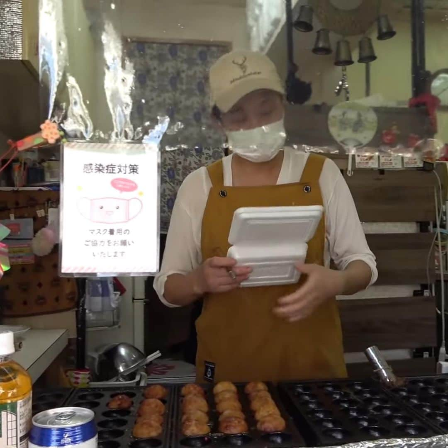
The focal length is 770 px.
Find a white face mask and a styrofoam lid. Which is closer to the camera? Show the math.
White face mask: pixel (258, 142), depth ≈ 183.9 cm
Styrofoam lid: pixel (274, 224), depth ≈ 164.4 cm
Depths: 164.4 < 183.9
Answer: styrofoam lid
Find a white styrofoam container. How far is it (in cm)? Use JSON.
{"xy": [272, 241], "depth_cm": 170.1}
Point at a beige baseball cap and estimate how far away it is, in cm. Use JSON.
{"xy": [241, 77], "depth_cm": 181.2}
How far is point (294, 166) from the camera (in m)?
1.989
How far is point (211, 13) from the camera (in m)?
1.822
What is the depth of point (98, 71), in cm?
170.5
